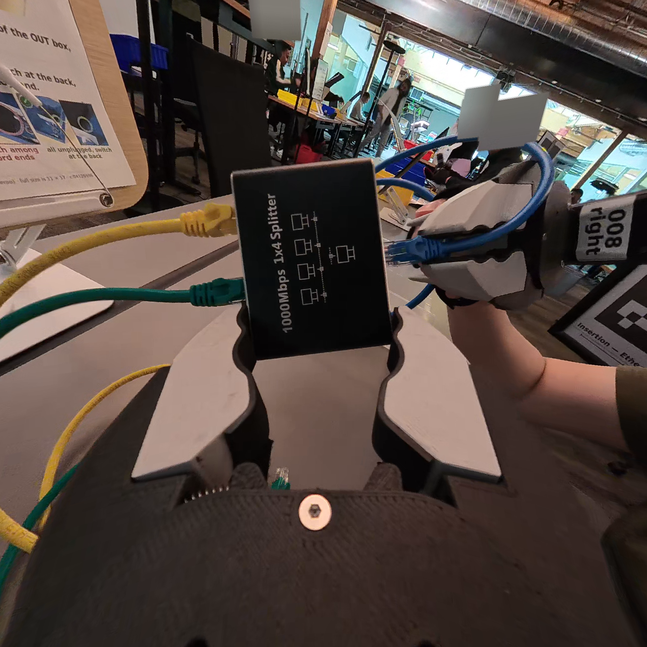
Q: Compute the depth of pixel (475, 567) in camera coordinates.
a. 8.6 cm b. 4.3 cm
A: b
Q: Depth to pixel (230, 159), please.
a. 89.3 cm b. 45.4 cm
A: a
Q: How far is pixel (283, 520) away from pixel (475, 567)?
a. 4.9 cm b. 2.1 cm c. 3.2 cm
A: c
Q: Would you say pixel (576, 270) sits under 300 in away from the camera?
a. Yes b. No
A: a
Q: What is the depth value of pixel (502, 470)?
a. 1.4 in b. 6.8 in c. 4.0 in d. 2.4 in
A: d
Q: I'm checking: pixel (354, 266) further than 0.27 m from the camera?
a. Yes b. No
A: b
